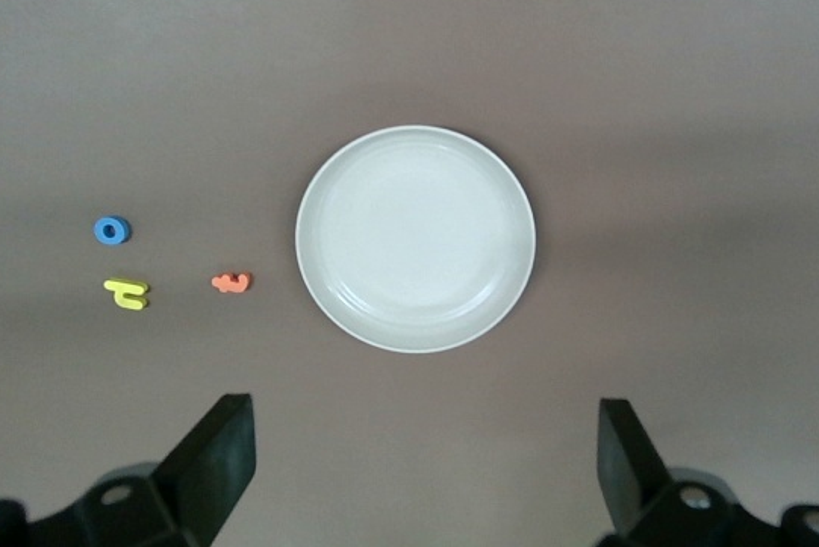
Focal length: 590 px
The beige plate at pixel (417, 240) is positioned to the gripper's left.
